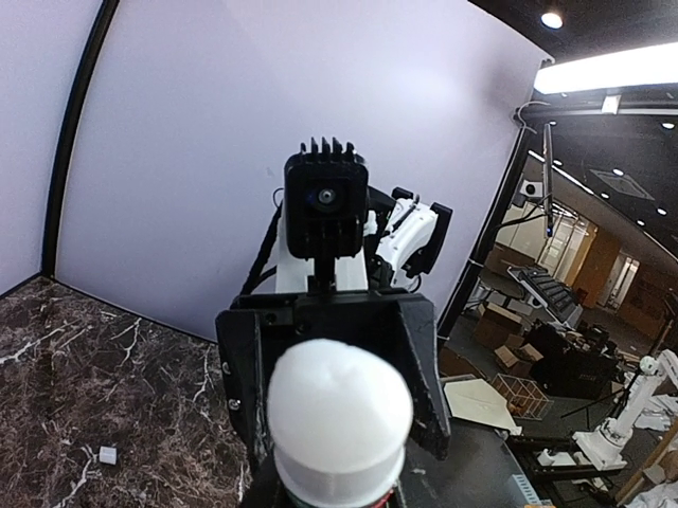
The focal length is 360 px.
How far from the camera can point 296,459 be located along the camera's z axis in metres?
0.05

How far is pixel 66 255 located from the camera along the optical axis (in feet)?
2.53

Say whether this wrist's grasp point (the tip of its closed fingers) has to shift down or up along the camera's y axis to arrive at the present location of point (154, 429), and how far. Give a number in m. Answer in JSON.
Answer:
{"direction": "down", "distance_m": 0.217}

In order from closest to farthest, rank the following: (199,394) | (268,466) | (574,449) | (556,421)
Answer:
(268,466) → (199,394) → (574,449) → (556,421)

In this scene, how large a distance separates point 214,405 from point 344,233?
0.54 meters

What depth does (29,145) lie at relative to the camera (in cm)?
56.0

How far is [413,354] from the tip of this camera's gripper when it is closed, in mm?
68

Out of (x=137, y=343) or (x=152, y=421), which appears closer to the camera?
(x=152, y=421)

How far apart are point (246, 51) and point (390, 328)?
0.70 metres

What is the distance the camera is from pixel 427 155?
75.1cm

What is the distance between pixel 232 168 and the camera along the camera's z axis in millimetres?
739

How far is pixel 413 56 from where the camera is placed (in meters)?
0.69

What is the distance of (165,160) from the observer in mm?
724

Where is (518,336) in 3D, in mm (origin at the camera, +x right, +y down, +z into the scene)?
(1956, 835, 3372)

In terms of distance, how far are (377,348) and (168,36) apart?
2.601 ft

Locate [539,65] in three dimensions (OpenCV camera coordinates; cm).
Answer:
(50.6, -46.0, 69.4)

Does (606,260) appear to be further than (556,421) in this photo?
Yes

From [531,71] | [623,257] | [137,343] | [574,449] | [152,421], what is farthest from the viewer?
[623,257]

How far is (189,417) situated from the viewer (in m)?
0.54

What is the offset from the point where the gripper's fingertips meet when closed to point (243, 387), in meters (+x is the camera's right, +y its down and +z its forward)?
(-0.036, -0.003, 0.040)

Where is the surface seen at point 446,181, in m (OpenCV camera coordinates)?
(0.258, -0.164, 0.769)

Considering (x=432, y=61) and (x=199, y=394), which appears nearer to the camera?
(x=199, y=394)

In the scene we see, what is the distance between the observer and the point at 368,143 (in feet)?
2.42

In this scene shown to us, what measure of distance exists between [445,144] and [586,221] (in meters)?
4.61

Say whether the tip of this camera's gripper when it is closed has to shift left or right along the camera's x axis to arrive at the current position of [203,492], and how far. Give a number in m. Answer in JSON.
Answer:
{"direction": "left", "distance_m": 0.178}

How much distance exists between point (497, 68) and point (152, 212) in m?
0.85

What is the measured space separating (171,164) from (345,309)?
687 mm
